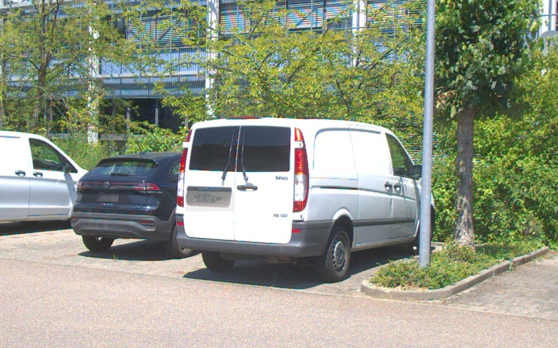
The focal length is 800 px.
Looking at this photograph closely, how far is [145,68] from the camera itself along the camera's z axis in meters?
31.4

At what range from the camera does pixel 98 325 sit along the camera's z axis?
23.5 feet

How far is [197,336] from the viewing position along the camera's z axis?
6.75m

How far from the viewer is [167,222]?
440 inches

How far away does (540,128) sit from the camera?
14.3 meters

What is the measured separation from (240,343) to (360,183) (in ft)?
12.6

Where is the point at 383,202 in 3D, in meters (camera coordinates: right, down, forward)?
(1.39, 0.36, 10.68)

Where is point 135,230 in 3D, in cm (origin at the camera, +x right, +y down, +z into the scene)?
(-201, 75, 1106)

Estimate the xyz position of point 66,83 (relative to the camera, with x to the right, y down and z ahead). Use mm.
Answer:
(-7808, -3188, 28933)

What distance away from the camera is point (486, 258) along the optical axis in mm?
10455

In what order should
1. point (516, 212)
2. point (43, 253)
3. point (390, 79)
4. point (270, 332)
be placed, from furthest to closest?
point (390, 79)
point (516, 212)
point (43, 253)
point (270, 332)

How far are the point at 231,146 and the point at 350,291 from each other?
2100 mm

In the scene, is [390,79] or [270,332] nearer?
[270,332]

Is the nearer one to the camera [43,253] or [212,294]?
[212,294]

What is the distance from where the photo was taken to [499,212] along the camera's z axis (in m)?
13.3

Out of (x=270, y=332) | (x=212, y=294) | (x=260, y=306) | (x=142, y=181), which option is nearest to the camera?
(x=270, y=332)

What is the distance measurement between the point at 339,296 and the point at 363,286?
61 cm

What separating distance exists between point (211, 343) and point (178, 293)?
2.31m

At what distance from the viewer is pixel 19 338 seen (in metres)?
6.71

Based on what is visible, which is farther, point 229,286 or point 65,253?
point 65,253

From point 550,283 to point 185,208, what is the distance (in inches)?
174

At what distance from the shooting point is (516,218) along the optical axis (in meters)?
13.3

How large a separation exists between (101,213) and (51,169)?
446cm
